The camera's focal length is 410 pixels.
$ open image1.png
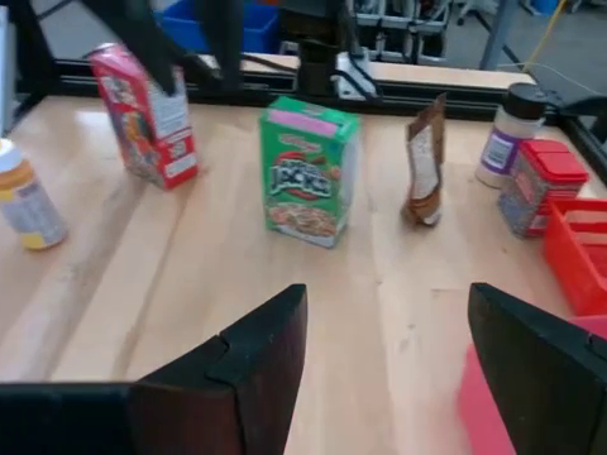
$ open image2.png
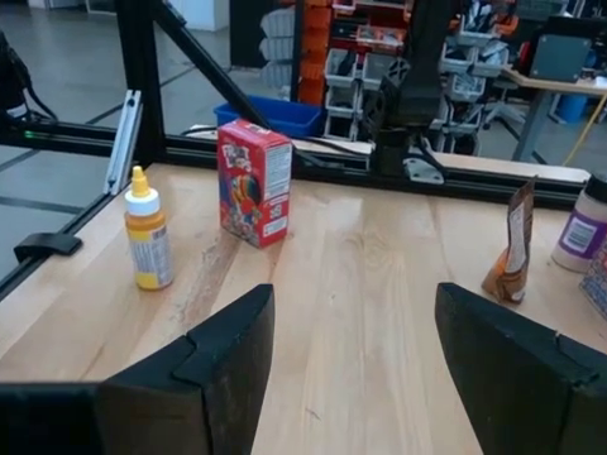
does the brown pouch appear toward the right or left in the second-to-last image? right
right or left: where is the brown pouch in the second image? right
